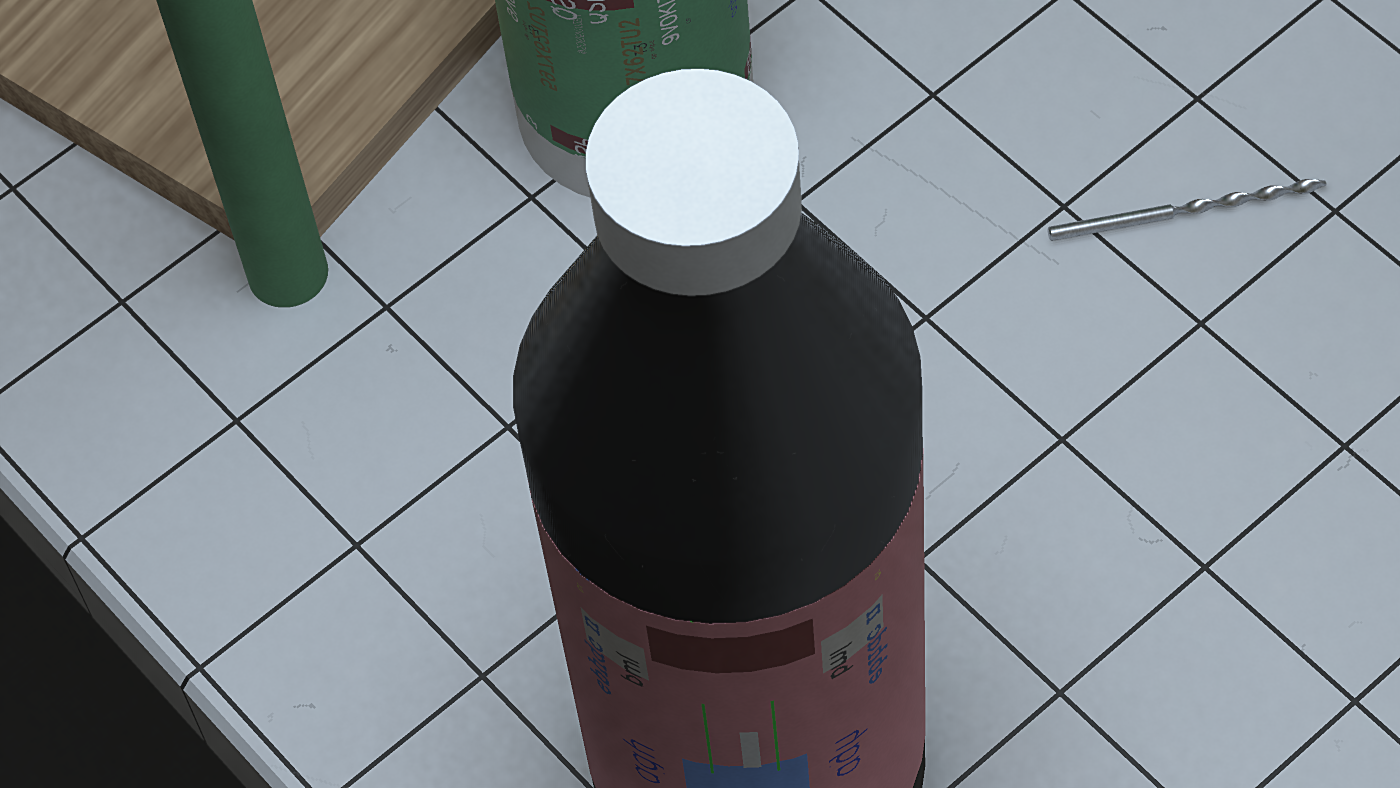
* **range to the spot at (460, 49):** 733 mm
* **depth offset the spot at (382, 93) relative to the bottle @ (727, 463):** 220 mm
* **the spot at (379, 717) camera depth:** 664 mm
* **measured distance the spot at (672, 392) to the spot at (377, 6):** 261 mm
